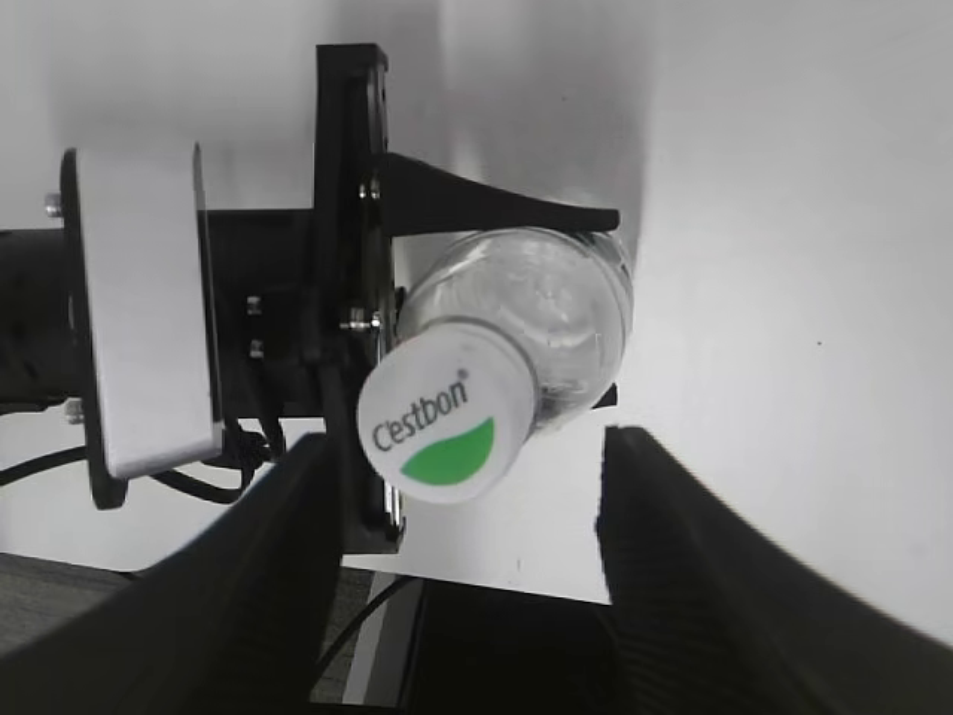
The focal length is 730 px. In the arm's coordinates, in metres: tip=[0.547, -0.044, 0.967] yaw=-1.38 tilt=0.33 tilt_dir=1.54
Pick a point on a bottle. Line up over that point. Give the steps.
Bottle: at (454, 423)
Where the gripper would land: (496, 441)
Gap right in the image ≈ -0.008 m
Gap up in the image ≈ 0.002 m
Image right, in the arm's axes = (cos(yaw), sin(yaw)) = (cos(-1.38), sin(-1.38)) = (0.190, -0.982)
Image up, in the arm's axes = (-sin(yaw), cos(yaw)) = (0.982, 0.190)
Move = gap right × image right + gap up × image up = -0.008 × (0.190, -0.982) + 0.002 × (0.982, 0.190) = (0.000, 0.008) m
New position = tip + move = (0.547, -0.044) + (0.000, 0.008) = (0.547, -0.036) m
Distance to move = √(0.000² + 0.008²) = 0.008 m
Lined up before the move (within 0.02 m)? 0.008 < 0.02, so yes
